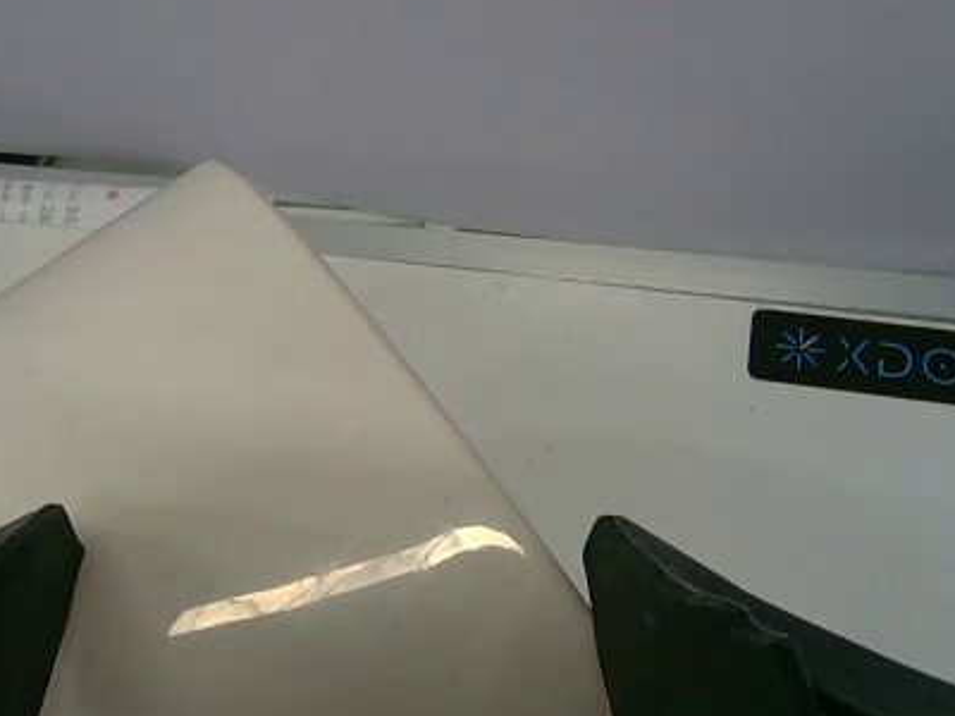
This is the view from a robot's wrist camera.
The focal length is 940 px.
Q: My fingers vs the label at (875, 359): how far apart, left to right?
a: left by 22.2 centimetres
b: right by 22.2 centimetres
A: b
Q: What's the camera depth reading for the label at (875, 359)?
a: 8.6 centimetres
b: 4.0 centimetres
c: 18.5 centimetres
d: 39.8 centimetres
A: d
